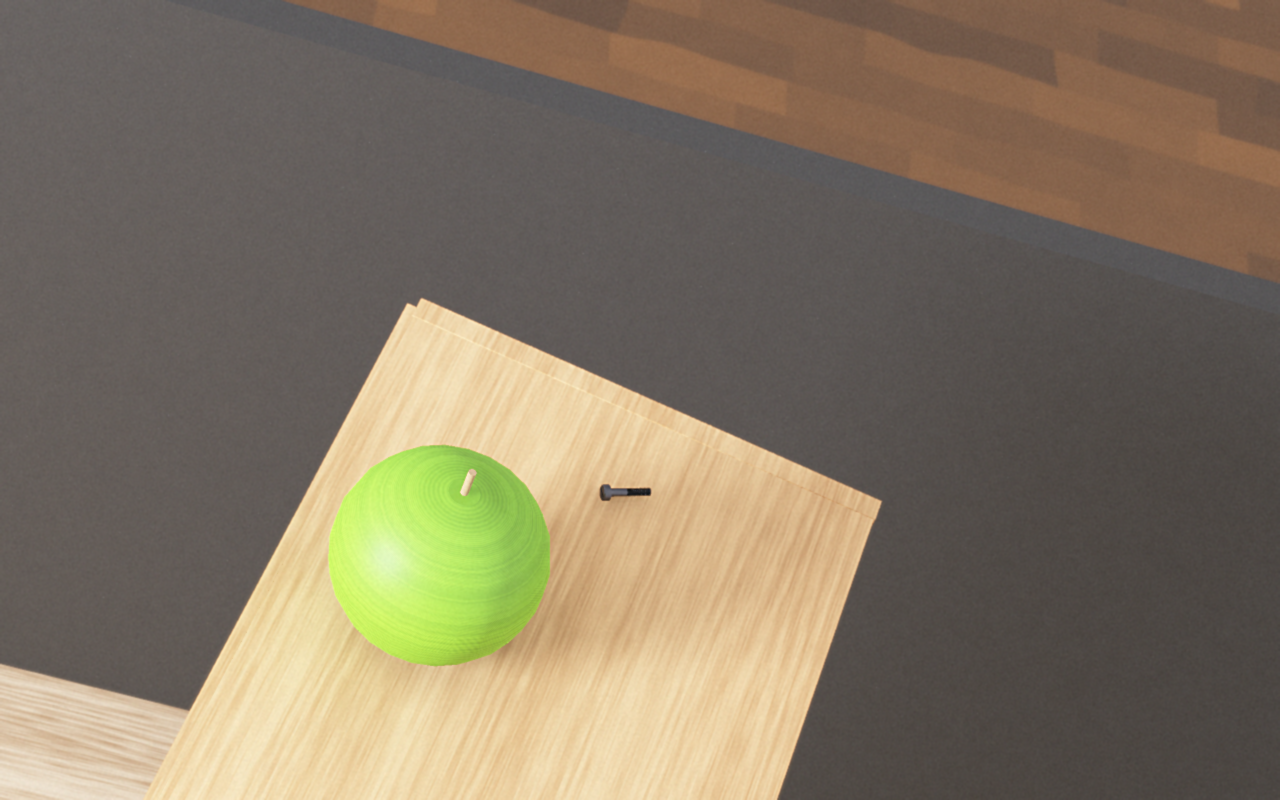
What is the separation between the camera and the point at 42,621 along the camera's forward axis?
1.617 meters

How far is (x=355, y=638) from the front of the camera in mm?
985

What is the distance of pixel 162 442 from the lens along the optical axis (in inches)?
59.18

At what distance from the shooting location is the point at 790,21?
10.904ft

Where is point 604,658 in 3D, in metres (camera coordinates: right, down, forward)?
(-0.012, 0.084, 1.009)

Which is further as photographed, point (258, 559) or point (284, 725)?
point (258, 559)

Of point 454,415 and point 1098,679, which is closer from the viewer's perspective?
point 454,415

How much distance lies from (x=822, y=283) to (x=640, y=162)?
10.5cm

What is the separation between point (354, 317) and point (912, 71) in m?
1.974

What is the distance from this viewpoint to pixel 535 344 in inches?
56.22

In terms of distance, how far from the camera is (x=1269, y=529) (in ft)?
4.838

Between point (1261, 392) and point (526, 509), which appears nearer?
point (526, 509)

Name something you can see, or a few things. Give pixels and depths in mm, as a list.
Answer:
- bolt [621,492]: 1051 mm

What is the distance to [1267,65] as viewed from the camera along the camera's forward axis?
11.529ft

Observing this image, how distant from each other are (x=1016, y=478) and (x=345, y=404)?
31.9cm

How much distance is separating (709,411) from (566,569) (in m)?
0.429

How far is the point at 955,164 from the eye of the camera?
3250 millimetres

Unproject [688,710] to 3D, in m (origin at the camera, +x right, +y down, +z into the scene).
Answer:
(0.016, 0.101, 1.005)
